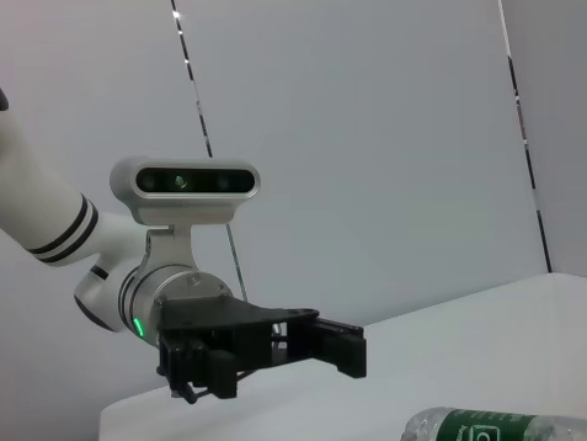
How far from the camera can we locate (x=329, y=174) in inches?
36.08

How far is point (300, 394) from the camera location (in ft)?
2.436

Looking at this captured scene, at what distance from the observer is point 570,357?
2.186 ft

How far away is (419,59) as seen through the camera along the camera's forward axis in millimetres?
929

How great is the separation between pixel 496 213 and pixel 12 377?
61.8cm

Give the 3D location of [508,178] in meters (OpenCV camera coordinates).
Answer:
(0.284, -0.056, 0.968)

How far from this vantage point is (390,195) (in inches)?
36.85

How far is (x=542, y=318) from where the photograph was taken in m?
0.803

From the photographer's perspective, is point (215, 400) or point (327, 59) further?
point (327, 59)

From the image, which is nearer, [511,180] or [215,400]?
[215,400]

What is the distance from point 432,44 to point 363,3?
102 millimetres

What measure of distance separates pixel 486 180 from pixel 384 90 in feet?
0.595

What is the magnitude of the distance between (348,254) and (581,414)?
0.422m

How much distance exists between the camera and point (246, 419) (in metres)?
0.711

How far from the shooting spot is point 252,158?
895 millimetres

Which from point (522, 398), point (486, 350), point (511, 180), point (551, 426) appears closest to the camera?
point (551, 426)

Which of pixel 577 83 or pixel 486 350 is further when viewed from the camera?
pixel 577 83

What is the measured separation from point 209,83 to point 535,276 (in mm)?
495

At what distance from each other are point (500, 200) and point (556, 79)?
6.86 inches

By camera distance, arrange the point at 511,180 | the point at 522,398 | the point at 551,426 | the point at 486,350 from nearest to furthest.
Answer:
1. the point at 551,426
2. the point at 522,398
3. the point at 486,350
4. the point at 511,180

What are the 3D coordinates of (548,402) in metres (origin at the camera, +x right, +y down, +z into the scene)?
(0.202, 0.144, 0.583)

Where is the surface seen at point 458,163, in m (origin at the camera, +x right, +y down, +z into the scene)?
(0.213, -0.074, 0.952)

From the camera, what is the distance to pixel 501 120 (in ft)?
3.149
